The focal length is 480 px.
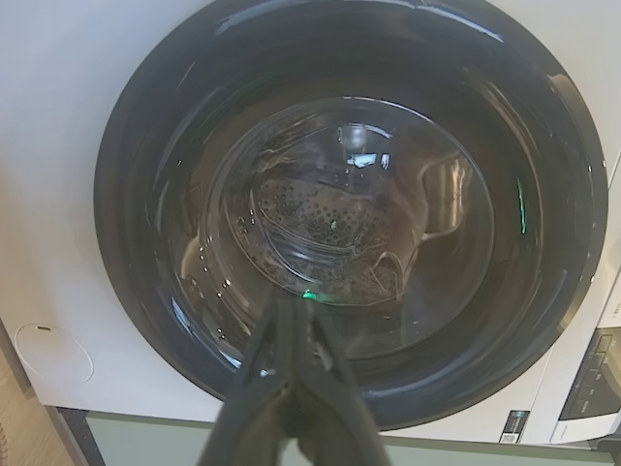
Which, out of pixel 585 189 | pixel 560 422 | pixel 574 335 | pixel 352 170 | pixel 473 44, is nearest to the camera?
pixel 473 44

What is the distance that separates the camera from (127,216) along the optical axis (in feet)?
1.50

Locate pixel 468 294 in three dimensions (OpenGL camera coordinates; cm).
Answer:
(16.2, -6.3, -49.0)

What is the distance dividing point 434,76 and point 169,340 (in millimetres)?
382

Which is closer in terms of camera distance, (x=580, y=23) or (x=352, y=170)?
(x=580, y=23)

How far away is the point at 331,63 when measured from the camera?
39.3cm

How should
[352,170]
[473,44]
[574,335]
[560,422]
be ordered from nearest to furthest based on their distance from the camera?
1. [473,44]
2. [352,170]
3. [574,335]
4. [560,422]

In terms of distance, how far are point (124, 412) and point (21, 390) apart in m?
0.17

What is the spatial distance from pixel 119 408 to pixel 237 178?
0.42 meters

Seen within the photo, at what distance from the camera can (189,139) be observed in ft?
1.42

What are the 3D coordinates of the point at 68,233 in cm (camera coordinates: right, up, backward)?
(-26.8, 0.0, -52.0)

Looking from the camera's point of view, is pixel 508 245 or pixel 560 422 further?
pixel 560 422

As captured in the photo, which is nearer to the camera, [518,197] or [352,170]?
[518,197]

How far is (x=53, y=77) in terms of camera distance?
437 millimetres

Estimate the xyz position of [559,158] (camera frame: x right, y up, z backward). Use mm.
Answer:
(197, 59, -381)

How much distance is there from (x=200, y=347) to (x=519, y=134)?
1.277 feet

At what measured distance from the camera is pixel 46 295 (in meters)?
0.57

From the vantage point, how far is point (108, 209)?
0.45m

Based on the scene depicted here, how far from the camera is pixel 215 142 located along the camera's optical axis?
0.45 metres

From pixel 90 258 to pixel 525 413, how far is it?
55.4cm

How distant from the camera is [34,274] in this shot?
0.56 meters

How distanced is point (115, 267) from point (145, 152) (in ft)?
0.43

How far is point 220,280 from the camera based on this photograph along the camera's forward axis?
0.52 m
